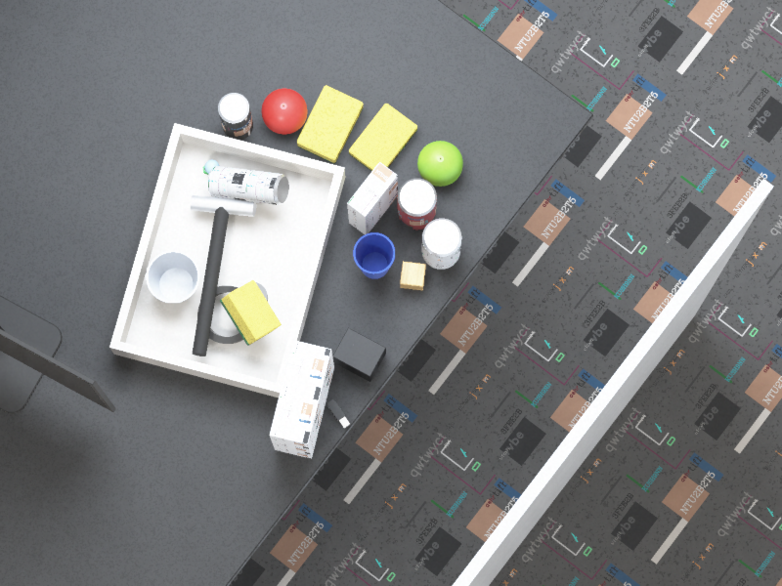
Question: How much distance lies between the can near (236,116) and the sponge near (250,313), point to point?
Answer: Approx. 0.33m

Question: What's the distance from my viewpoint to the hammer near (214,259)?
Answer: Approx. 4.78m

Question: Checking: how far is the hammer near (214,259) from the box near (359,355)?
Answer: Approx. 0.30m

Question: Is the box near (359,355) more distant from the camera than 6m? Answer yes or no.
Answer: No

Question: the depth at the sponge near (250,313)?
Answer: Approx. 4.73m

